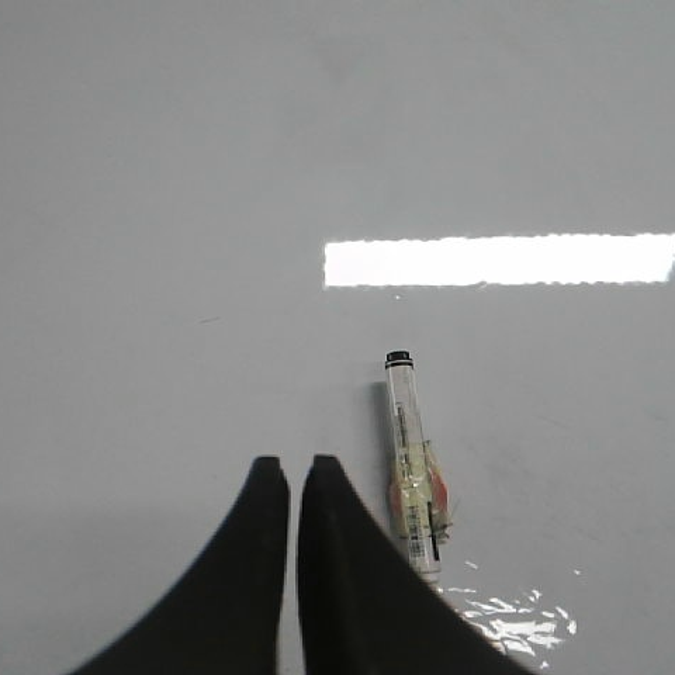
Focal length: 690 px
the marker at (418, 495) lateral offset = right: 6.5 cm
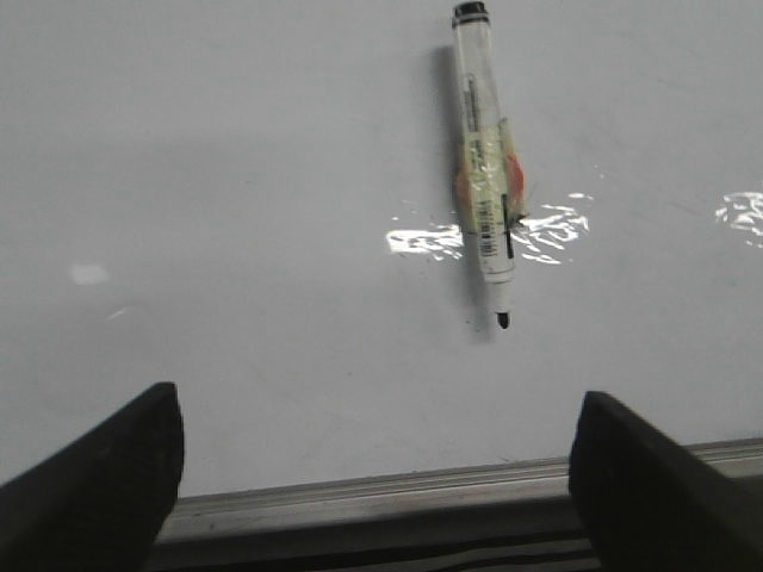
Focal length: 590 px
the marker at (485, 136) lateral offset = right: 4.5 cm
